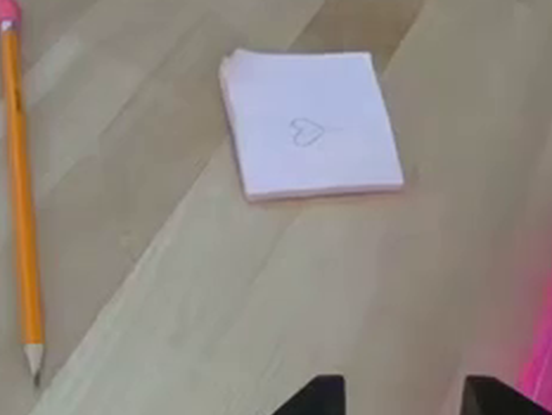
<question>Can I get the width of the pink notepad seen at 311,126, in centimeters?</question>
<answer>7.6 centimeters</answer>
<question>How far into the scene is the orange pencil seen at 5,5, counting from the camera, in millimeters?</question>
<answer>360 millimeters</answer>
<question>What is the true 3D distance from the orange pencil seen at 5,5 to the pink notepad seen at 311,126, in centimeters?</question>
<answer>15.5 centimeters</answer>
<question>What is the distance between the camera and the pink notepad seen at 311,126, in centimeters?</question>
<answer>36.4 centimeters</answer>
